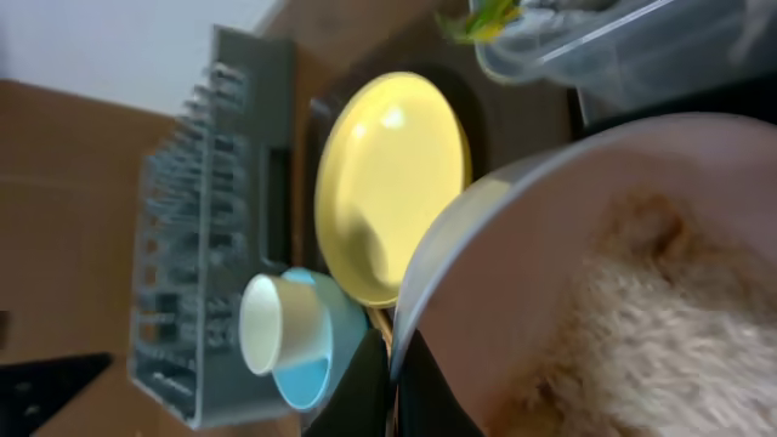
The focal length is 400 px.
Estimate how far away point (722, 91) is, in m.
0.159
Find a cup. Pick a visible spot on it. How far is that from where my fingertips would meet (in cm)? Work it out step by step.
Where the fingertips would meet: pixel (384, 361), depth ≈ 9.5 cm
Cup: pixel (284, 339), depth ≈ 28.8 cm
Forward = object depth - fingertip depth = 28.8 - 9.5 = 19.3 cm
Right of the fingertips ≈ -7.3 cm
Down from the fingertips ≈ 5.5 cm
Distance = sqrt(forward^2 + right^2 + down^2) = sqrt(19.3^2 + (-7.3)^2 + 5.5^2) = 21.4 cm
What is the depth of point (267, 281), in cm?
31.3
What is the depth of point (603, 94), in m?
0.201
